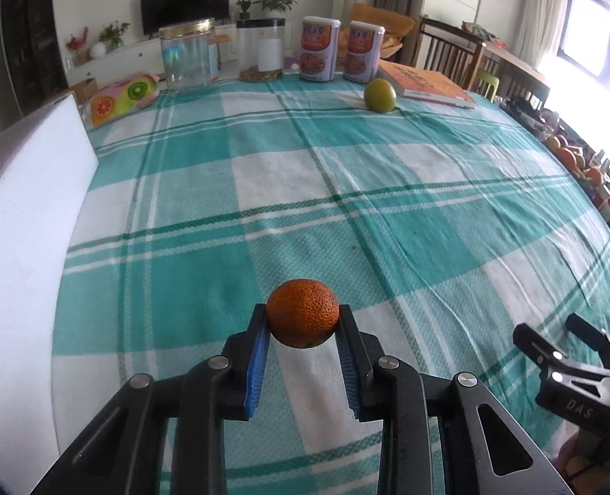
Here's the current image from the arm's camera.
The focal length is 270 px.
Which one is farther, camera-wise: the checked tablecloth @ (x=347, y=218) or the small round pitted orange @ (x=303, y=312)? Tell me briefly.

Probably the checked tablecloth.

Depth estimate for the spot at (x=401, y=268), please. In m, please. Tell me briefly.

0.183 m from the camera.

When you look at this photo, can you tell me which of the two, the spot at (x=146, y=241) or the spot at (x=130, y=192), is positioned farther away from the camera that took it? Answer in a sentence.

That would be the spot at (x=130, y=192).

